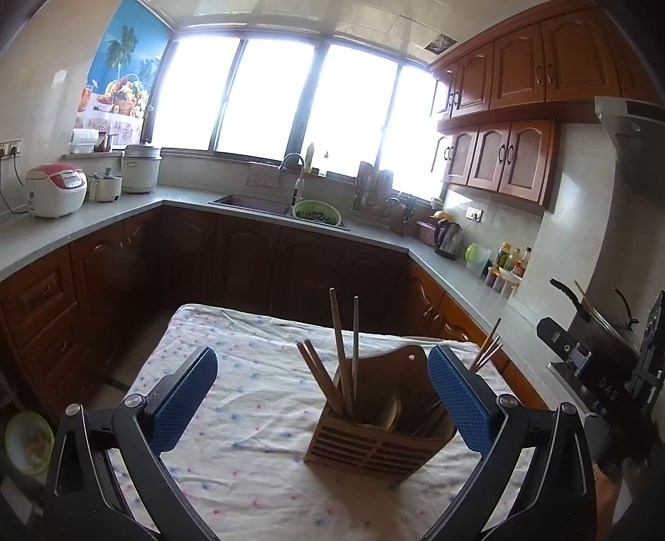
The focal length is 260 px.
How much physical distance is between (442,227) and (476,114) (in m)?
0.74

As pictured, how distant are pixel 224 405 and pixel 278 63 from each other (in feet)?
7.47

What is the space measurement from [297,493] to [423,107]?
240.0cm

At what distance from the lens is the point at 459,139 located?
1380 millimetres

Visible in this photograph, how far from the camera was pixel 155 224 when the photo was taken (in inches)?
47.43

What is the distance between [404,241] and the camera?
1560 millimetres

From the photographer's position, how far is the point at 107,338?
865 mm

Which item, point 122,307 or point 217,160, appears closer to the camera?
point 122,307

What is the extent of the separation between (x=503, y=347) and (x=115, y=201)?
1737 mm

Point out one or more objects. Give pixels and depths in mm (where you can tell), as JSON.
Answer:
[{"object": "sink", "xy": [254, 204]}, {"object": "green colander", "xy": [317, 208], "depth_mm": 1642}, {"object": "rice cooker", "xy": [56, 189]}, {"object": "flowered tablecloth", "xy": [249, 416], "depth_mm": 315}, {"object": "kettle", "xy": [448, 237], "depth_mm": 1435}, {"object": "grey counter", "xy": [104, 212], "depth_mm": 796}]

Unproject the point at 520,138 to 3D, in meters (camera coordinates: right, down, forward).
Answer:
(0.982, -0.660, 0.835)

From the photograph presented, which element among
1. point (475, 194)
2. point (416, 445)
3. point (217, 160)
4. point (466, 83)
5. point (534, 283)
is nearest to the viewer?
point (416, 445)

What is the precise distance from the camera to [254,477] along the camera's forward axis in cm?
22.9

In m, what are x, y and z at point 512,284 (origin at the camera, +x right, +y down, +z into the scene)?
(0.886, 0.054, 0.936)

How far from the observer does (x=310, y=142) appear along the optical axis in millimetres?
1833

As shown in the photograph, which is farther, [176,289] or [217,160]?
[217,160]

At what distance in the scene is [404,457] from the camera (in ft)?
0.75

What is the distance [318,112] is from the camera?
5.746 feet
